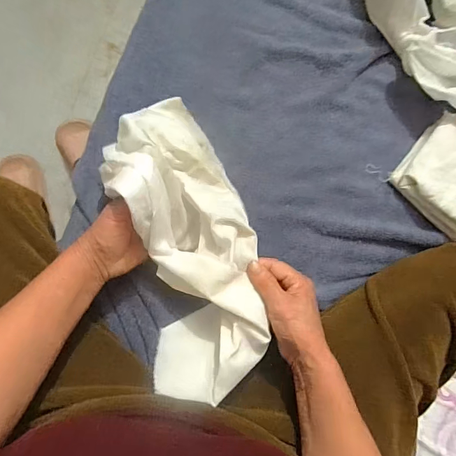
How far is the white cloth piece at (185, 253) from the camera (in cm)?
42.4
